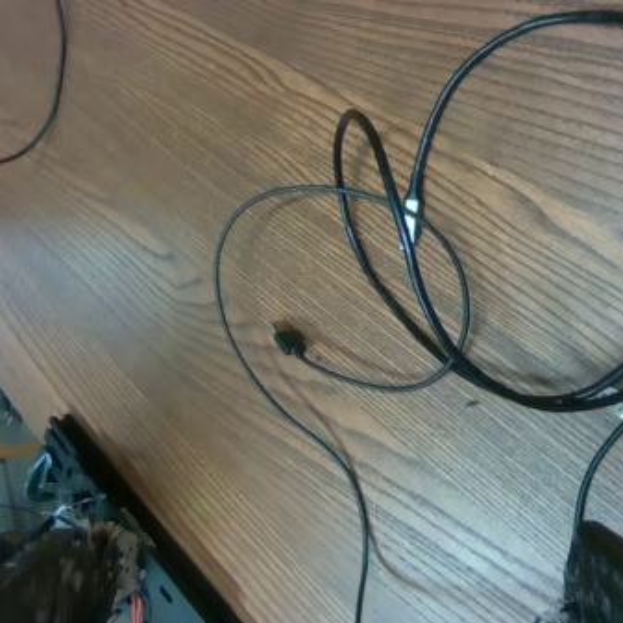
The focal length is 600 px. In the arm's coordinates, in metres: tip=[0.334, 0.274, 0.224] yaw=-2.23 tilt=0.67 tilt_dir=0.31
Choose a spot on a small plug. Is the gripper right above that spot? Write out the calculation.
Small plug: at (287, 335)
Going straight down, the gripper lands at: (616, 375)
Offset right in the picture: about -0.198 m
Offset up in the picture: about 0.010 m
Picture right, in the arm's axes = (cos(yaw), sin(yaw)) = (cos(-2.23), sin(-2.23)) = (-0.612, -0.790)
Picture up, in the arm's axes = (-sin(yaw), cos(yaw)) = (0.790, -0.612)
Move = offset right * picture right + offset up * picture up = -0.198 * (-0.612, -0.790) + 0.010 * (0.790, -0.612) = (0.129, 0.150) m
Target = tip + move = (0.334, 0.274) + (0.129, 0.150) = (0.463, 0.424) m
Length of the move = sqrt(0.129^2 + 0.150^2) = 0.198 m
Lined up (within 0.02 m)? 0.198 >= 0.02, so no
